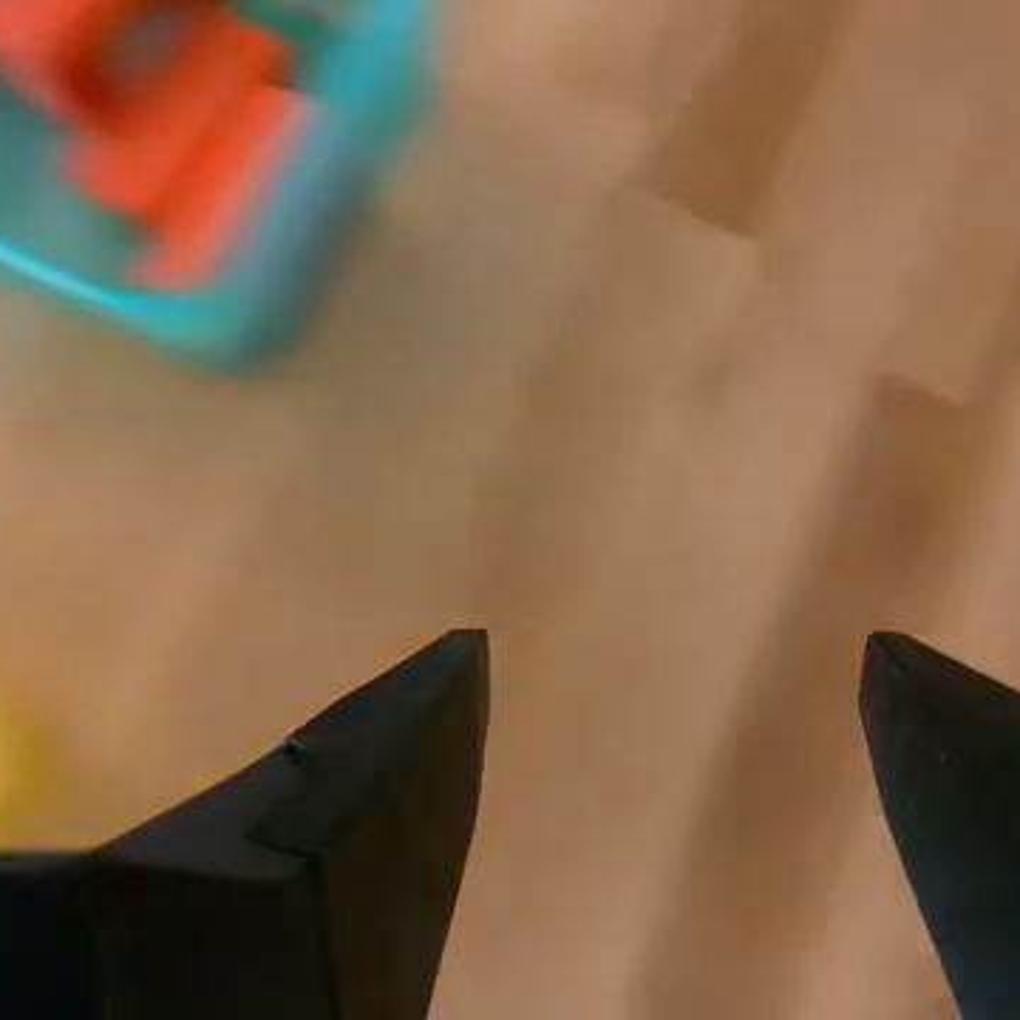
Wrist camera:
For someone facing the lens head-on, which arm, right or left, could reach the orange block at (225, 185) without crossing their body? right
Does the orange block at (225, 185) fall inside the left half of the frame? yes
